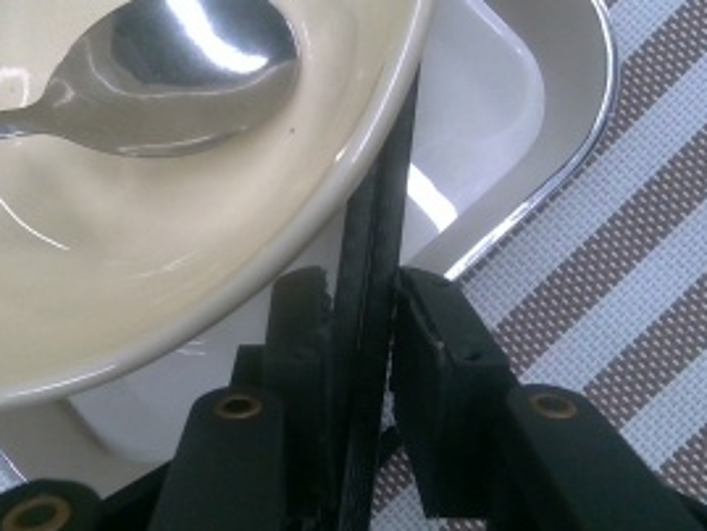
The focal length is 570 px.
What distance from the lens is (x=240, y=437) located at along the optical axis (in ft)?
0.202

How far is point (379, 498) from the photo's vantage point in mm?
127

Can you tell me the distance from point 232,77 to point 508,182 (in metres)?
0.064

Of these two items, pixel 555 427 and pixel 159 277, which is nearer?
pixel 555 427

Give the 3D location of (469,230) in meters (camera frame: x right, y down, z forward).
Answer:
(0.025, -0.008, 0.128)

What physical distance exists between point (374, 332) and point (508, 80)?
0.073m

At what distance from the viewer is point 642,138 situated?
135mm

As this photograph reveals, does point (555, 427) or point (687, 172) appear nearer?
point (555, 427)

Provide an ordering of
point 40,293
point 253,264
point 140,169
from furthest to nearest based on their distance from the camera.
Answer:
point 140,169 > point 40,293 > point 253,264

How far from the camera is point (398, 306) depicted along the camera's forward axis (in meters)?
0.093

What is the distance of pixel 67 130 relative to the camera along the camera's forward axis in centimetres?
10.0

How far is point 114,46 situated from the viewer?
102 millimetres

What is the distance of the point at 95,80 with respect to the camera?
0.100 meters

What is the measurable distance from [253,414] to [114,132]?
6.4 cm

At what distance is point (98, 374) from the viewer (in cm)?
6.2

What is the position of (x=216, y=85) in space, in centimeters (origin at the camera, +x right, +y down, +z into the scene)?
(-2.6, -3.4, 10.5)

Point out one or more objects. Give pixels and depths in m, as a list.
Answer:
- spoon (148, 56): 0.102 m

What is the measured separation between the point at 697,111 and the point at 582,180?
0.099 ft
